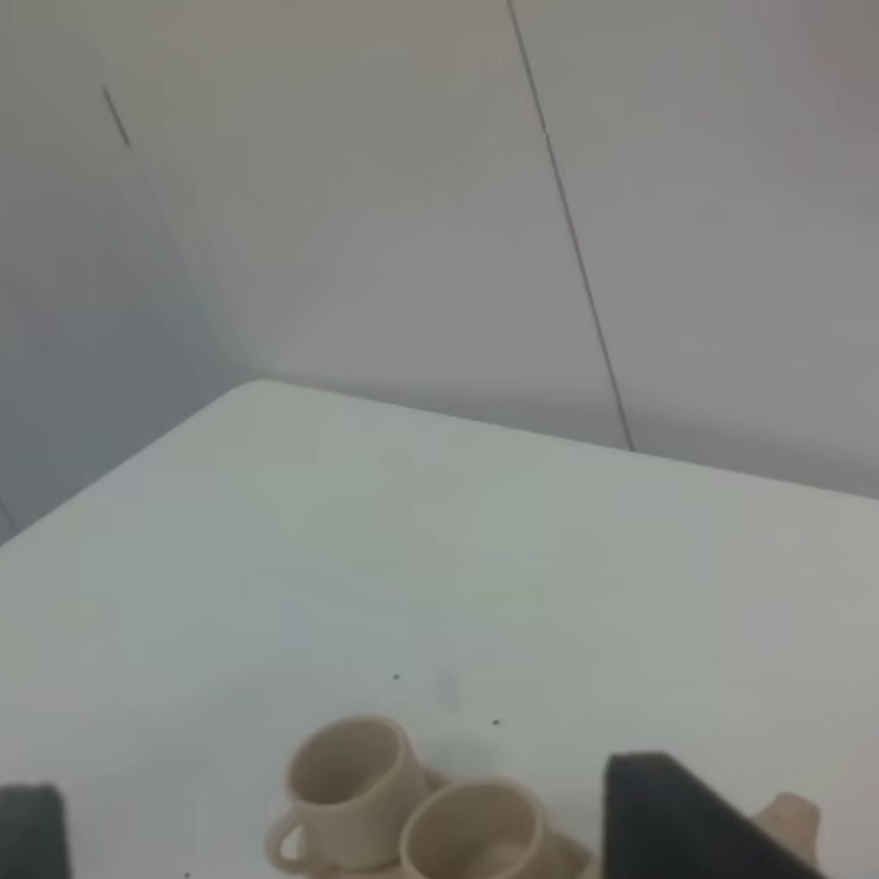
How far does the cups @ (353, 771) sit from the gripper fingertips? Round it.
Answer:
roughly 43 centimetres
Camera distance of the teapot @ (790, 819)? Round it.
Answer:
roughly 11 centimetres
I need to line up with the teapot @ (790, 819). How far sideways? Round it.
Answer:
right by 4 centimetres
